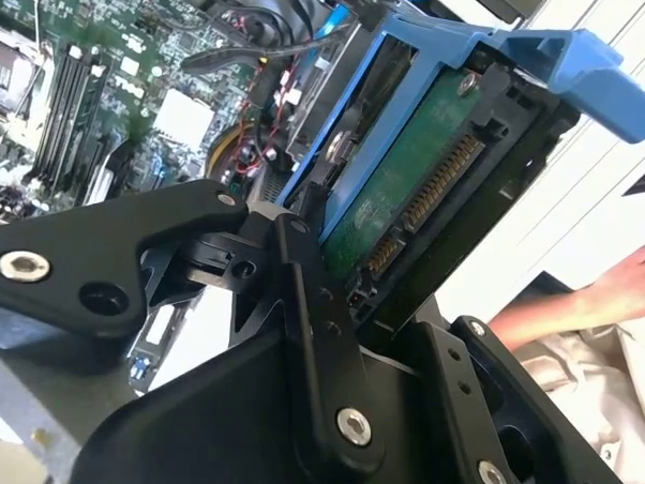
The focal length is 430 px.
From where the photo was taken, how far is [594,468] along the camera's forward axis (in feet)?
0.28

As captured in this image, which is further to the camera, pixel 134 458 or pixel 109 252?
pixel 109 252

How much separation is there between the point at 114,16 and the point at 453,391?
0.41 metres

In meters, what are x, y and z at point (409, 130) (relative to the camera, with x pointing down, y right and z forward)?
(-0.030, 0.023, 0.112)

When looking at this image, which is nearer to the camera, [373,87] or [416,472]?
[416,472]

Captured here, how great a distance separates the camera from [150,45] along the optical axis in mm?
369

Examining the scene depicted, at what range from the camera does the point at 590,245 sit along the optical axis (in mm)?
592

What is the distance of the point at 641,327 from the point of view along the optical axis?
2.366 ft

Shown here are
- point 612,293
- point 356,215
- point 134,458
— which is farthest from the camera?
point 612,293

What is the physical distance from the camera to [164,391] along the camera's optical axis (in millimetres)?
64

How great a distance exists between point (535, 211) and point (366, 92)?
0.38 meters

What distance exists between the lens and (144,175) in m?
0.43

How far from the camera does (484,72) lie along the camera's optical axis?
0.309ft

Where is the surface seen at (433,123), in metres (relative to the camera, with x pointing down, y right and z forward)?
(-0.029, 0.027, 0.103)

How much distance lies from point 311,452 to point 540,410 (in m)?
0.06

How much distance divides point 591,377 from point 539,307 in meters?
0.19

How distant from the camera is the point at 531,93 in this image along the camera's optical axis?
0.08m

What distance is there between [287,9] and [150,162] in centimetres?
19.7

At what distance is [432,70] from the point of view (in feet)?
0.35

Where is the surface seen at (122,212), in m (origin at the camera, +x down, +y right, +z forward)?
(-0.006, -0.040, 0.086)

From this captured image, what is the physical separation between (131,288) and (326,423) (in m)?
0.04

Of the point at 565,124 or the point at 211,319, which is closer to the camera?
the point at 565,124

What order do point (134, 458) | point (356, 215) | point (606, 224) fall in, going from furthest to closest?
point (606, 224)
point (356, 215)
point (134, 458)
